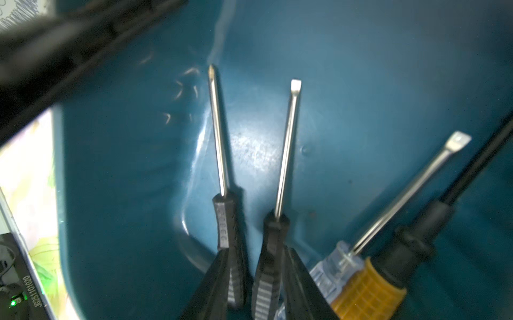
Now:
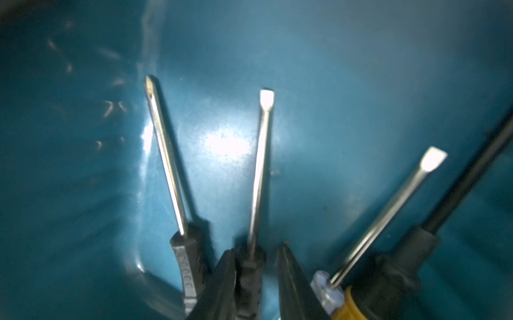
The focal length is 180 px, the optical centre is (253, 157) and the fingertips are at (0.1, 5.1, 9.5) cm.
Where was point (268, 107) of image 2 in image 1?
[296, 91]
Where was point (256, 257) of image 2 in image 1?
[281, 220]
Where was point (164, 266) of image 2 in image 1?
[203, 229]
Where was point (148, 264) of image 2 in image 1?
[191, 226]
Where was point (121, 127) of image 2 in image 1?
[188, 106]
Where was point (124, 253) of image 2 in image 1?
[174, 213]
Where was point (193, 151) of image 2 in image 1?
[239, 130]
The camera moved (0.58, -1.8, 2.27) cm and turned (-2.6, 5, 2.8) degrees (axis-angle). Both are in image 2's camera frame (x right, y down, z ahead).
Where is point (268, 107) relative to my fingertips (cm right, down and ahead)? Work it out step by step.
In image 1: (296, 91)
Lens distortion: small, but non-square pixels can throw off triangulation
Estimated depth ≈ 7.9 cm
Right of the camera = (x - centre x) × depth / focal length = (268 - 253) × 7.9 / 180 = 0.7 cm
Down from the camera = (y - centre y) × depth / focal length = (107 - 157) × 7.9 / 180 = -2.2 cm
From the fingertips = (right, down, depth) - fingertips = (0.7, -2.2, 7.9) - (0.1, 5.1, 9.5) = (0.6, -7.3, -1.6) cm
Between the fingers? no
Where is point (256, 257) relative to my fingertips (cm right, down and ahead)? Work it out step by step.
In image 1: (281, 220)
Lens distortion: small
Corrected for the turn = (281, 220) rotated by (2.6, -5, -2.8) degrees = (268, 209)
Disparity in y = 209 - 257 = -48 px
Pixels from centre = 209 - 157 = 52 px
Depth = (focal length × move down - pixels from centre × move ahead) / disparity = (180 × (-1.8) - 52 × 2.27) / (-48) = (-324 - 118.04) / (-48) = -442.04 / (-48) = 9.2 cm
Right of the camera ≈ 0.1 cm
Down from the camera ≈ 4.8 cm
From the fingertips = (right, down, depth) - fingertips = (0.1, 4.8, 9.2) - (0.1, 5.1, 9.5) = (0.0, -0.3, -0.3) cm
Between the fingers? yes
